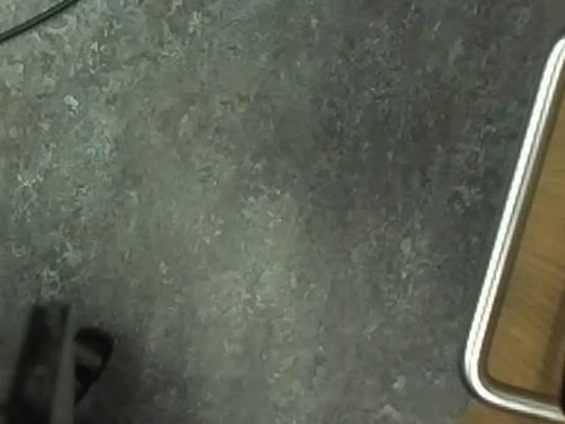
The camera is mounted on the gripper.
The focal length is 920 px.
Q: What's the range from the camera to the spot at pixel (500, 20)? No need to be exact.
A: 101 centimetres
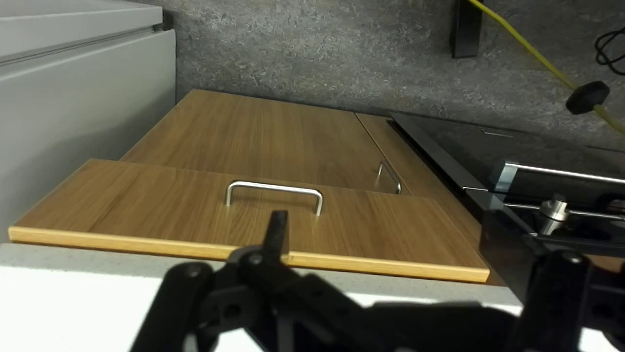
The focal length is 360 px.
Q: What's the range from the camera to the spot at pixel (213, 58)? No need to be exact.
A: 105 centimetres
